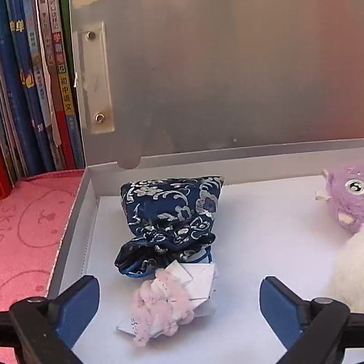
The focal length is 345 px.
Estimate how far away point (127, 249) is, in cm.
19.9
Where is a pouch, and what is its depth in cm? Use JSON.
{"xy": [170, 212], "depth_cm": 21.5}
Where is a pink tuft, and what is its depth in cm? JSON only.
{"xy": [161, 309], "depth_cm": 17.5}
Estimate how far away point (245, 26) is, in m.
0.270
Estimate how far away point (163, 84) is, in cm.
28.2
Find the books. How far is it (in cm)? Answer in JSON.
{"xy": [34, 51], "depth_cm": 27.0}
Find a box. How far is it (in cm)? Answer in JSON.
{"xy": [272, 220], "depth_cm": 25.0}
